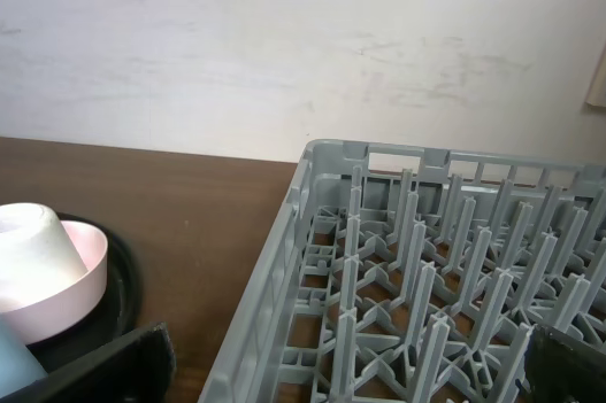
1. I need the distance between the fingertips and the cream cup at <18, 246>. [cm] A rough figure will do.
28 centimetres
